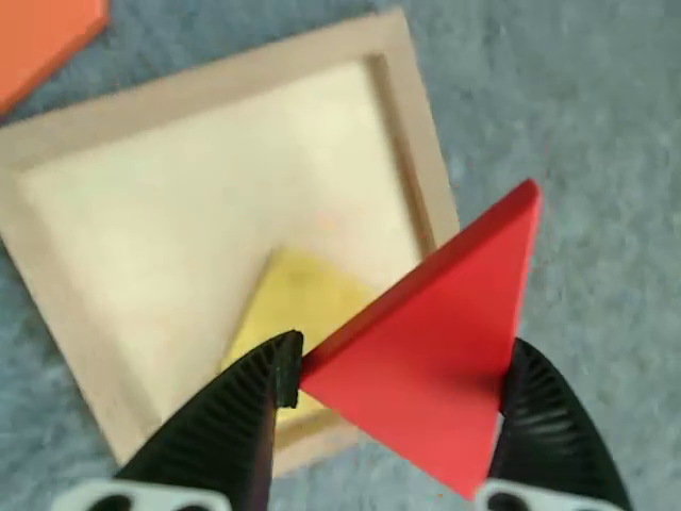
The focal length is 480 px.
foreground pick, the red triangle near (426, 361) vs the yellow triangle near (284, 310)	The red triangle
the wooden tray near (419, 149) observed depth	5.9 in
distance the yellow triangle near (284, 310) to the wooden tray near (419, 149)	2.6 in
less depth (pixel (593, 443) vs pixel (278, 216))	Pixel (593, 443)
greater camera distance (pixel (104, 405), pixel (574, 480))	Pixel (104, 405)
pixel (553, 349) distance from lens	7.5 in
